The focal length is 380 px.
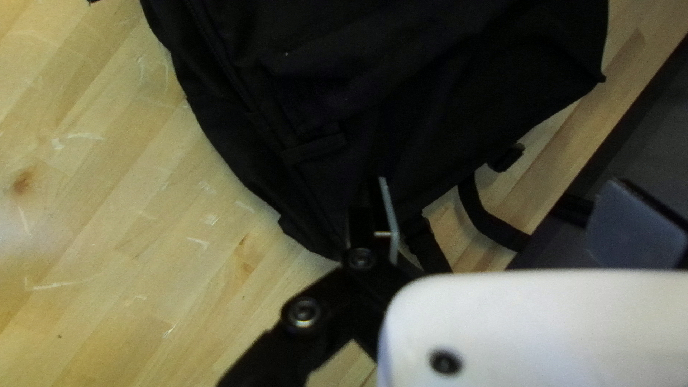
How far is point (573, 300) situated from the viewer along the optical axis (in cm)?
8.0

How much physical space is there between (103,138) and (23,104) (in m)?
0.05

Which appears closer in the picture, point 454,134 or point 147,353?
point 454,134

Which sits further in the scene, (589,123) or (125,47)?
(589,123)

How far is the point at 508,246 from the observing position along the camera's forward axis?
16.91 inches

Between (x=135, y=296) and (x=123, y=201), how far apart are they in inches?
3.44

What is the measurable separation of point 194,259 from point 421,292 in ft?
0.96

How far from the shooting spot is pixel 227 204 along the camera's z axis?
335mm

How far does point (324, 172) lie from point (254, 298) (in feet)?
0.53

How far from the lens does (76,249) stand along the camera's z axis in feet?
1.00

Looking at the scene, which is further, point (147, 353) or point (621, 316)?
point (147, 353)

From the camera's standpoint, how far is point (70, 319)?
0.32m

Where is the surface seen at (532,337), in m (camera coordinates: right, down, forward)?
(0.037, 0.028, 0.071)

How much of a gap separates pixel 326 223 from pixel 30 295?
9.60 inches

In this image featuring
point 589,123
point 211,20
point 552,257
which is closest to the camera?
point 211,20

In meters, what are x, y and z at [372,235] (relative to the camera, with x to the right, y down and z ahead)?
(0.012, 0.016, 0.124)

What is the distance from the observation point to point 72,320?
31.6cm

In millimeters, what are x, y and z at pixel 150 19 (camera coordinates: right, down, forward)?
(-137, -124, 276)

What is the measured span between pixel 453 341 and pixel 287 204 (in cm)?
24.6

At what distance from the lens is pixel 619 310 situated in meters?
0.08

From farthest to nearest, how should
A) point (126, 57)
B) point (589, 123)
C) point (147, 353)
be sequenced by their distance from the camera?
point (589, 123) > point (147, 353) > point (126, 57)

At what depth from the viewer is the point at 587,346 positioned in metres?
0.07

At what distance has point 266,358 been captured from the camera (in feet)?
0.30
